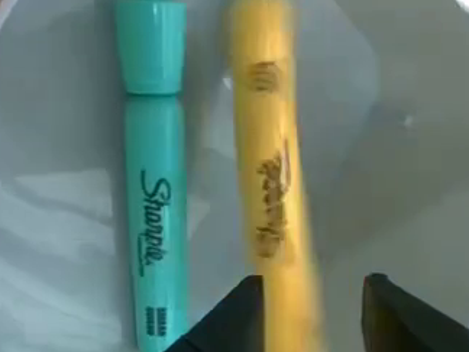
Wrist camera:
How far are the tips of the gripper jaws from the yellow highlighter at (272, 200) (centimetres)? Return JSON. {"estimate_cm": 3.5}
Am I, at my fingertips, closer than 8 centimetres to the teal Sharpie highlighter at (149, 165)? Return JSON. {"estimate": true}
